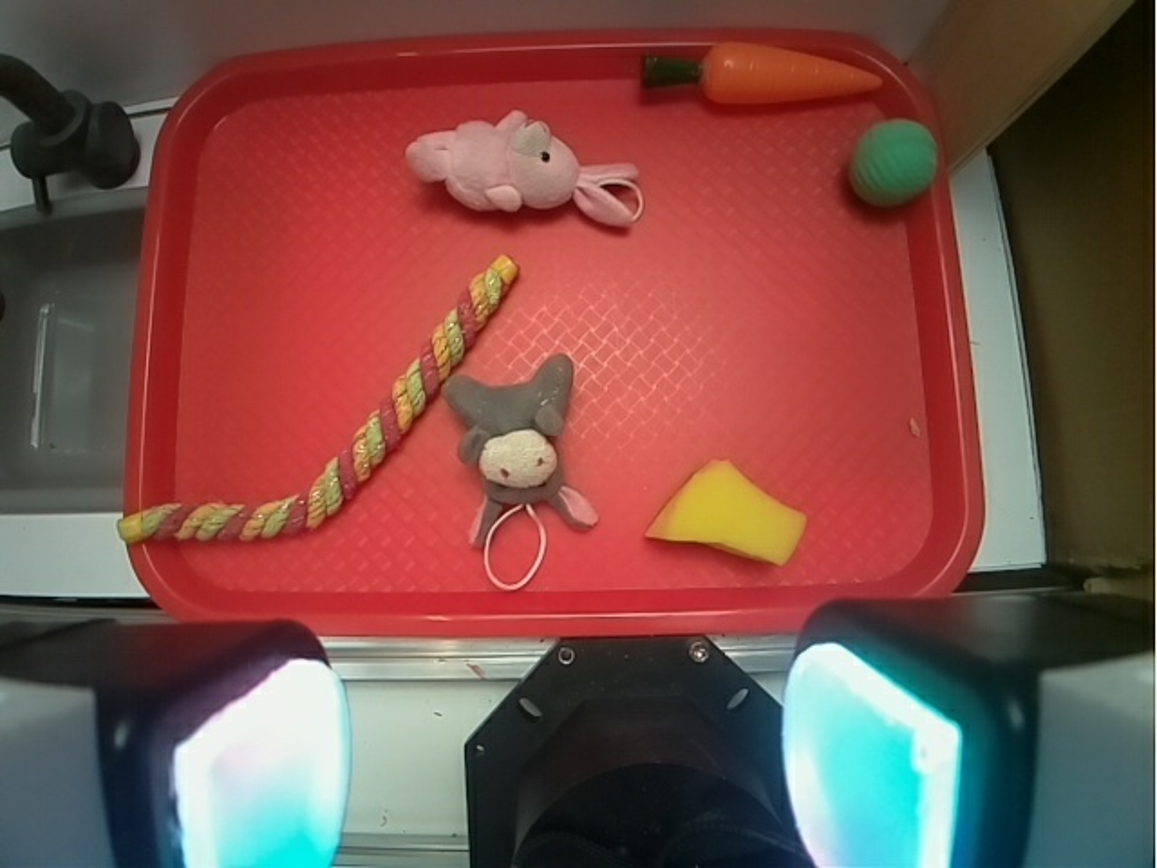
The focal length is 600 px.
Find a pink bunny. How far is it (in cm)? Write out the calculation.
Position in the image: (498, 161)
Endpoints: (405, 150), (639, 177)
Size in pixels = √((639 − 405)² + (177 − 150)²) = 236 px
Actual size ≈ 11.9 cm
Distance from the camera = focal length × actual size / size in pixels = 600 × 11.9 / 236 = 30.3 cm
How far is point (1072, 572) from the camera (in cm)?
28.6
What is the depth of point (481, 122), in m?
0.294
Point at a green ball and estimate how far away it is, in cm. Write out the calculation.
Position in the image: (892, 158)
Endpoints: (850, 163), (937, 163)
Size in pixels = 937 − 850 = 87 px
Actual size ≈ 4.2 cm
Distance from the camera = focal length × actual size / size in pixels = 600 × 4.2 / 87 = 29.0 cm
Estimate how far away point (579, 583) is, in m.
0.297
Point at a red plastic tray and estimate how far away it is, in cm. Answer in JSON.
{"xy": [199, 272], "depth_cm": 32.3}
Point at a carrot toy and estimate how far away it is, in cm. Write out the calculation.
Position in the image: (780, 75)
Endpoints: (761, 46), (761, 103)
Size in pixels = 103 − 46 = 57 px
Actual size ≈ 2.9 cm
Distance from the camera = focal length × actual size / size in pixels = 600 × 2.9 / 57 = 30.5 cm
